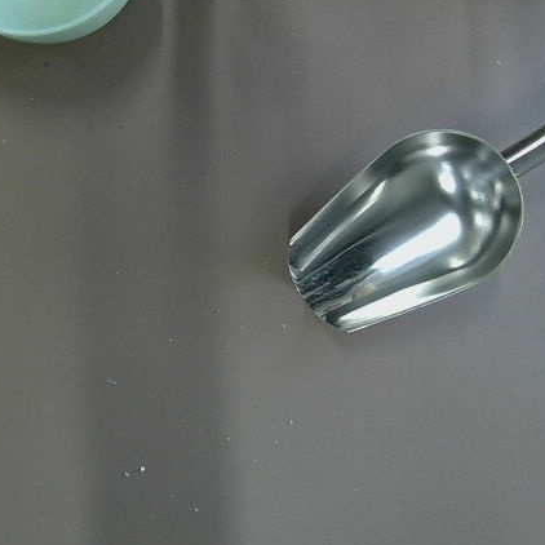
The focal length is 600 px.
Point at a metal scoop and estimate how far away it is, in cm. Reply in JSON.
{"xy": [428, 218], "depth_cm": 36.8}
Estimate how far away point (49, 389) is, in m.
0.395
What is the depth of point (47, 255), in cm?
39.6
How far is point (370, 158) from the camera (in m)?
0.398
